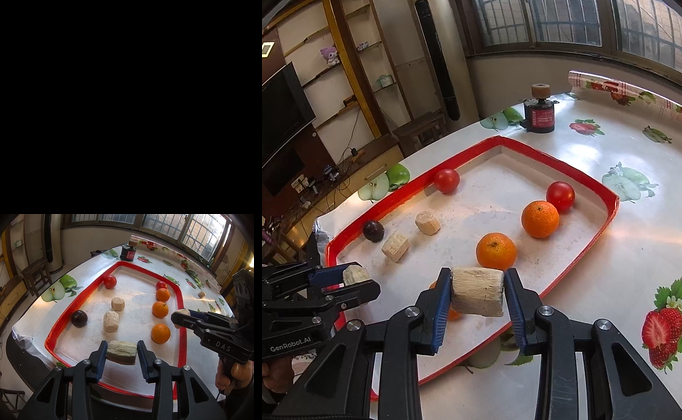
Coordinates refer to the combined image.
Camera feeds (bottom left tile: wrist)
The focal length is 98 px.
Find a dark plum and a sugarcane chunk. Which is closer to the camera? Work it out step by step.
Dark plum: pixel (79, 318), depth ≈ 14.1 cm
Sugarcane chunk: pixel (121, 354), depth ≈ 10.1 cm
Compare the depths: 10.1 < 14.1
Closer to the camera: sugarcane chunk
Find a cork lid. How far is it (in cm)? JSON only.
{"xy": [132, 243], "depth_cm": 29.3}
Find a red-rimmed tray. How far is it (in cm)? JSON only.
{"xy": [180, 302], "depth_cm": 22.6}
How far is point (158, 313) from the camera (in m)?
0.188
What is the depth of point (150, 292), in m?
0.246
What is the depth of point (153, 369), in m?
0.073
